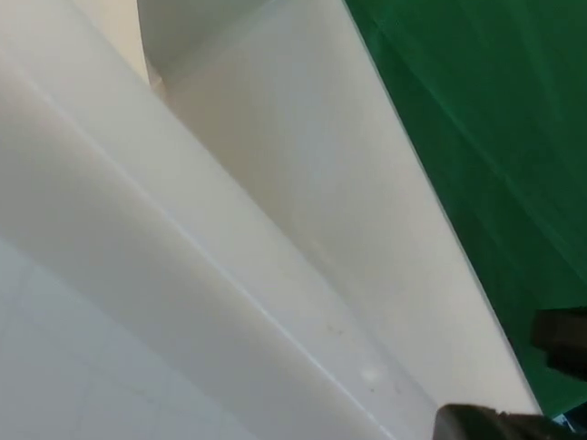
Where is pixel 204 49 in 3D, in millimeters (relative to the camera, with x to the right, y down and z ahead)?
(-61, -117, 566)

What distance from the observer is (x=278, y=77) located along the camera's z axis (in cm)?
50.2

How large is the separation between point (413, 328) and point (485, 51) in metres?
0.416

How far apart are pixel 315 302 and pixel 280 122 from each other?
364 mm

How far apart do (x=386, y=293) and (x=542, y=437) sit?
255 mm

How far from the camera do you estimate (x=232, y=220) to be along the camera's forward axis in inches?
4.12

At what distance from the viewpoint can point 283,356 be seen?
0.346 ft

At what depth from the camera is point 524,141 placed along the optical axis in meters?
0.755

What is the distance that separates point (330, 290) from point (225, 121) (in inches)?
15.31

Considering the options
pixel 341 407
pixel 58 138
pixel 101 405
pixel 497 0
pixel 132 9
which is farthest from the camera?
pixel 497 0

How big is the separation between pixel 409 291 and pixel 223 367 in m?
0.258

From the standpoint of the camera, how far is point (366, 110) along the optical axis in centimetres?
44.5

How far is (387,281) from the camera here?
0.365 metres

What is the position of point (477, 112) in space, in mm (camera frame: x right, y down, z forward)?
(156, -91, 736)

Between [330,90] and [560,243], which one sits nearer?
[330,90]

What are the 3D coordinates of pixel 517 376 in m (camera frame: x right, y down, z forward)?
(0.083, 0.059, 0.318)

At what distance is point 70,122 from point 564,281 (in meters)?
0.829

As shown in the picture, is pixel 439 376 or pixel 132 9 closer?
pixel 439 376

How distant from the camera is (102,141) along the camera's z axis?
3.35 inches

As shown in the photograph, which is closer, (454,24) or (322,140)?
(322,140)

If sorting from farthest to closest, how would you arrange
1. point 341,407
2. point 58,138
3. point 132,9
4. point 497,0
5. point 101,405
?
point 497,0 → point 132,9 → point 101,405 → point 341,407 → point 58,138

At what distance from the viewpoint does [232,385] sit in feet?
0.352

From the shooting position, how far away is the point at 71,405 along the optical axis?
283 millimetres
